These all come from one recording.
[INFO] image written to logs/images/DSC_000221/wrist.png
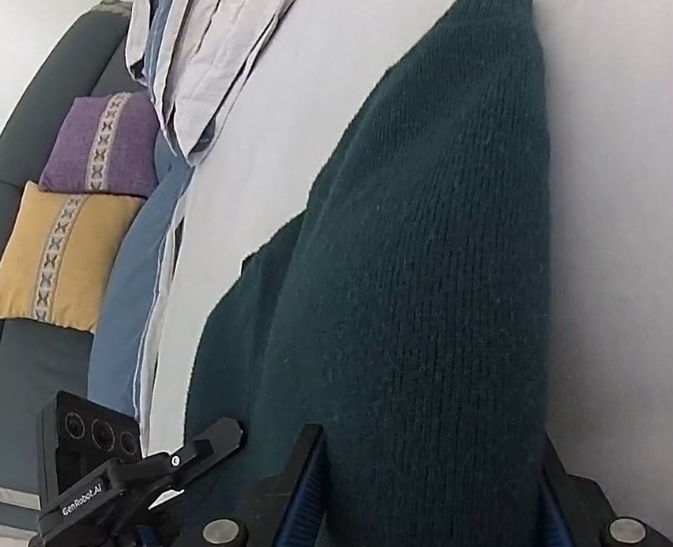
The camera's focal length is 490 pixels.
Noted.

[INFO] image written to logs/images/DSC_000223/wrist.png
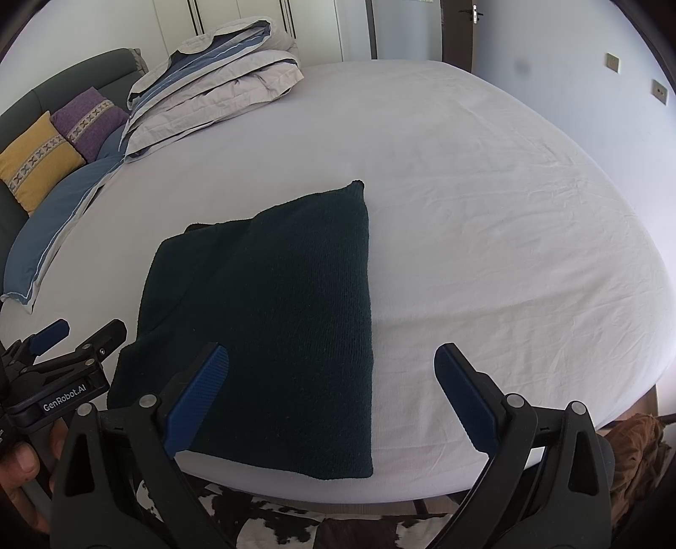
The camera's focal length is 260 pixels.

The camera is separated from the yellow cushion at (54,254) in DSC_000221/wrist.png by 1037 millimetres.
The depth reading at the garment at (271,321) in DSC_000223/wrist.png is 210 millimetres.
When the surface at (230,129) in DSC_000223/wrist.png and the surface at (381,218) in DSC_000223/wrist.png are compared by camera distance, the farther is the surface at (230,129) in DSC_000223/wrist.png.
